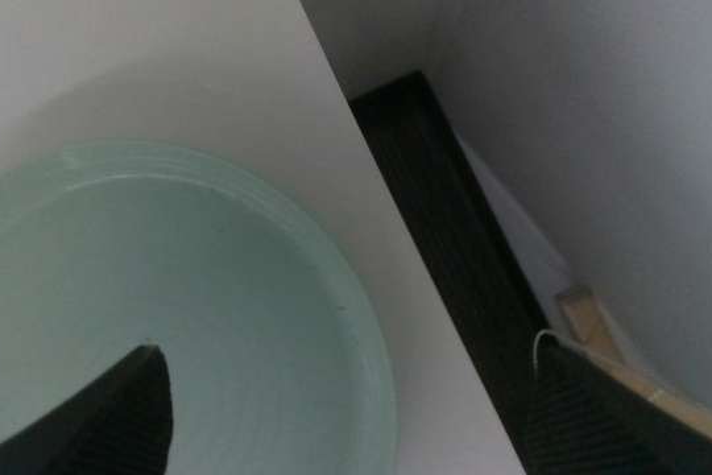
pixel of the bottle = no bottle in view
